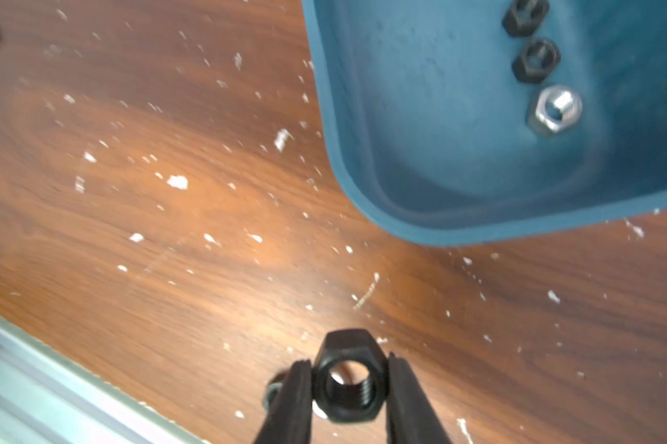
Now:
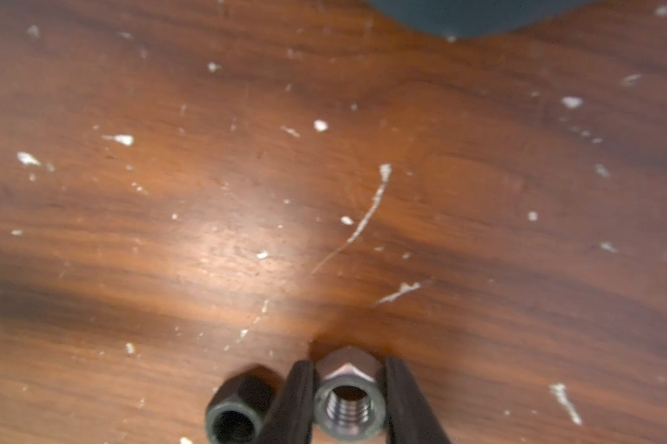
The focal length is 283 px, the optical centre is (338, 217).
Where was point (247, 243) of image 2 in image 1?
[302, 299]
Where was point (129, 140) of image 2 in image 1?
[259, 239]
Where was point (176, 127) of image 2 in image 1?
[282, 237]
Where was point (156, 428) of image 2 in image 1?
[225, 401]
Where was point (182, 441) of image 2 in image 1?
[237, 413]
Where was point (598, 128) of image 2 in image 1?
[479, 275]
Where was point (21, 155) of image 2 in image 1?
[206, 235]
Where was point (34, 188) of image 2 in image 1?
[206, 252]
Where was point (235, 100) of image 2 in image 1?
[312, 230]
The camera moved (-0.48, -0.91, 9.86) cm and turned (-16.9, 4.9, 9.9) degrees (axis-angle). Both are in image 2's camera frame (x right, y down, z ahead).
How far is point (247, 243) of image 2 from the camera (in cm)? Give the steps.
Match in image 1: (302, 299)
Lens distortion: small
Corrected for the turn = (302, 299) rotated by (16.9, -4.9, -9.9) degrees = (286, 221)
Parallax in x = 286 - 247 = 39 px
Pixels from centre = 286 - 338 = -52 px
Depth = (focal length * move right - pixels from centre * move ahead) / parallax = (283 * (-0.48) - (-52) * 9.86) / 39 = (-135.84 - (-512.72)) / 39 = 376.88 / 39 = 9.7 cm
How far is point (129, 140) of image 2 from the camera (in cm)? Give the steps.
Match in image 1: (259, 239)
Lens distortion: small
Corrected for the turn = (259, 239) rotated by (16.9, -4.9, -9.9) degrees = (229, 171)
Parallax in x = 229 - 129 = 100 px
Pixels from centre = 229 - 338 = -109 px
Depth = (focal length * move right - pixels from centre * move ahead) / parallax = (283 * (-0.48) - (-109) * 9.86) / 100 = (-135.84 - (-1074.74)) / 100 = 938.9 / 100 = 9.4 cm
